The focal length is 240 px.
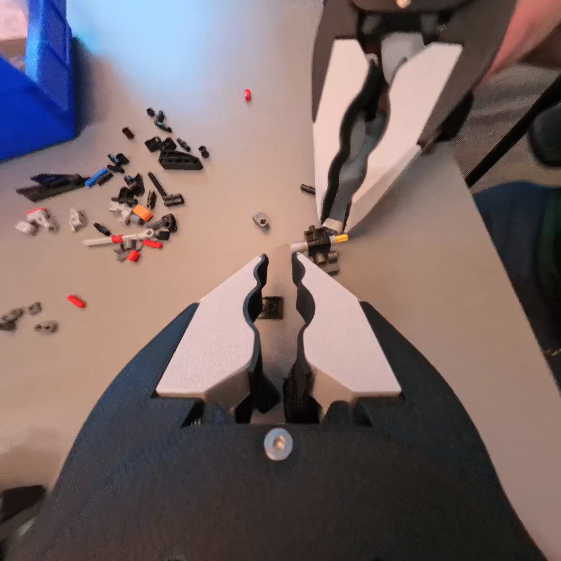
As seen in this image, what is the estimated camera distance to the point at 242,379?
0.227ft

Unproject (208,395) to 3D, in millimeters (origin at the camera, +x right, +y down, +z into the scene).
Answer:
(-19, 31, 62)

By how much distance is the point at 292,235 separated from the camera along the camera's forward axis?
0.612 ft

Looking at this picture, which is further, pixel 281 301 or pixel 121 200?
pixel 121 200

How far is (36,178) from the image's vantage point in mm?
226

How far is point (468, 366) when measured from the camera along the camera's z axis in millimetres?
149

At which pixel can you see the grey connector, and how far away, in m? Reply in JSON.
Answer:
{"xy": [261, 221], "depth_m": 0.185}

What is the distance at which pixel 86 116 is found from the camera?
0.249 m

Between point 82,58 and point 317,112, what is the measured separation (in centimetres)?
32.7

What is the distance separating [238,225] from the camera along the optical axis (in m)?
0.194

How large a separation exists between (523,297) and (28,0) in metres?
0.562

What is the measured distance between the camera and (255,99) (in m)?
0.232

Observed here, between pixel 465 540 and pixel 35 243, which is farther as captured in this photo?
pixel 35 243

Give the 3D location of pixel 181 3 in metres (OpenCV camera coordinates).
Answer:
(-0.122, -0.341, 0.290)

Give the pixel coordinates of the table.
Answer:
[212, 288]

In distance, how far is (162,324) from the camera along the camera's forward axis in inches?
6.92

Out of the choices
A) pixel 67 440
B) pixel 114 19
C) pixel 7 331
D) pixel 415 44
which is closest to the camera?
pixel 415 44

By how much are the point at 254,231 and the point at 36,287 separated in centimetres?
18.7

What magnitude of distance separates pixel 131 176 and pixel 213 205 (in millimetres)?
89
